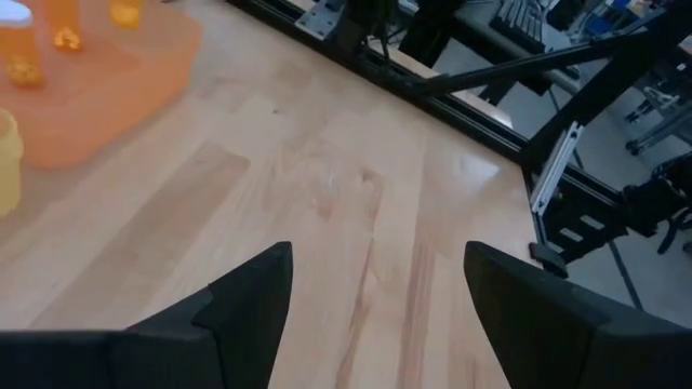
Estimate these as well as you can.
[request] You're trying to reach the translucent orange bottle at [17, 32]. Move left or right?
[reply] left
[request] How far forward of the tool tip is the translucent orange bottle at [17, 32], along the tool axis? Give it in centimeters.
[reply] 18.6
